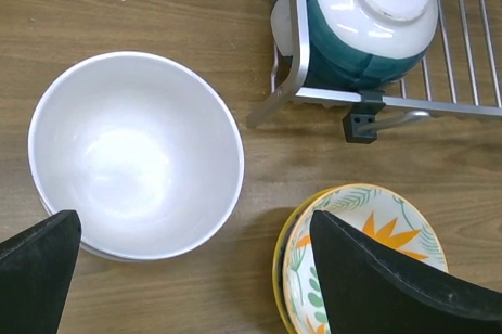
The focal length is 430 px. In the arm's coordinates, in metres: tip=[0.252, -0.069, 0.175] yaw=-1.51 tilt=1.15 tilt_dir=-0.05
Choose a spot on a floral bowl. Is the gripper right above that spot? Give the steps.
Floral bowl: pixel (378, 212)
Where the gripper would land: (164, 241)
Error right in the image ≈ 0.153 m
Error up in the image ≈ 0.026 m
Image right, in the arm's axes = (cos(yaw), sin(yaw)) = (cos(-1.51), sin(-1.51)) = (0.061, -0.998)
Image up, in the arm's axes = (-sin(yaw), cos(yaw)) = (0.998, 0.061)
Move = error right · image right + error up · image up = 0.153 · (0.061, -0.998) + 0.026 · (0.998, 0.061) = (0.035, -0.151) m
Goal = tip + move = (0.252, -0.069) + (0.035, -0.151) = (0.287, -0.220) m
Distance to move = √(0.035² + (-0.151)²) = 0.155 m
Lined up (within 0.02 m)? 0.155 ≥ 0.02, so no
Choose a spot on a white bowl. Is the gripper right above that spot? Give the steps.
White bowl: pixel (136, 146)
Where the gripper would land: (164, 241)
Error right in the image ≈ -0.015 m
Error up in the image ≈ 0.065 m
Image right, in the arm's axes = (cos(yaw), sin(yaw)) = (cos(-1.51), sin(-1.51)) = (0.061, -0.998)
Image up, in the arm's axes = (-sin(yaw), cos(yaw)) = (0.998, 0.061)
Move = error right · image right + error up · image up = -0.015 · (0.061, -0.998) + 0.065 · (0.998, 0.061) = (0.064, 0.019) m
Goal = tip + move = (0.252, -0.069) + (0.064, 0.019) = (0.316, -0.050) m
Distance to move = √(0.064² + 0.019²) = 0.067 m
Lined up (within 0.02 m)? 0.067 ≥ 0.02, so no
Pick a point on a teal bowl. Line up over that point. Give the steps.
Teal bowl: pixel (372, 4)
Where the gripper would land: (164, 241)
Error right in the image ≈ 0.118 m
Error up in the image ≈ 0.141 m
Image right, in the arm's axes = (cos(yaw), sin(yaw)) = (cos(-1.51), sin(-1.51)) = (0.061, -0.998)
Image up, in the arm's axes = (-sin(yaw), cos(yaw)) = (0.998, 0.061)
Move = error right · image right + error up · image up = 0.118 · (0.061, -0.998) + 0.141 · (0.998, 0.061) = (0.148, -0.109) m
Goal = tip + move = (0.252, -0.069) + (0.148, -0.109) = (0.400, -0.178) m
Distance to move = √(0.148² + (-0.109)²) = 0.184 m
Lined up before moving (within 0.02 m)? 0.184 ≥ 0.02, so no
